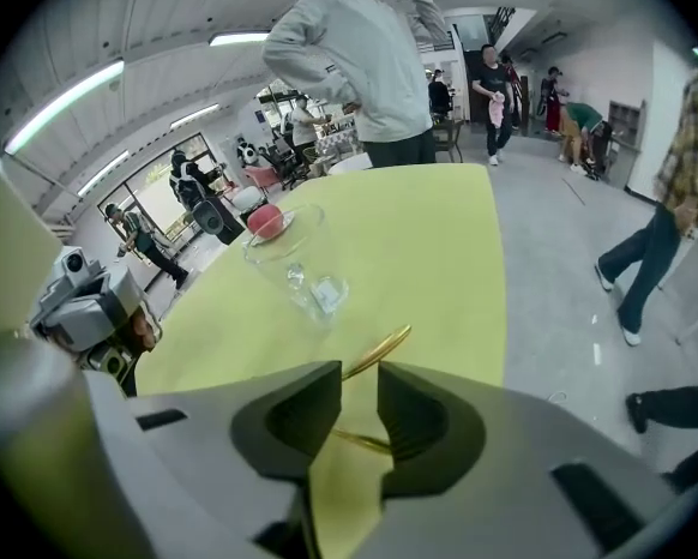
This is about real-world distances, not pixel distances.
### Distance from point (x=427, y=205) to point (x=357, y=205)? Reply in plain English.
About 138 mm apart.

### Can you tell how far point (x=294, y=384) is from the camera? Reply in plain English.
Approximately 74 mm.

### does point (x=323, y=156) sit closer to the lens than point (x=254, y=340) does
no

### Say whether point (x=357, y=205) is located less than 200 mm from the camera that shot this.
no

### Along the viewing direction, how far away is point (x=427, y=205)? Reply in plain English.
About 273 mm.

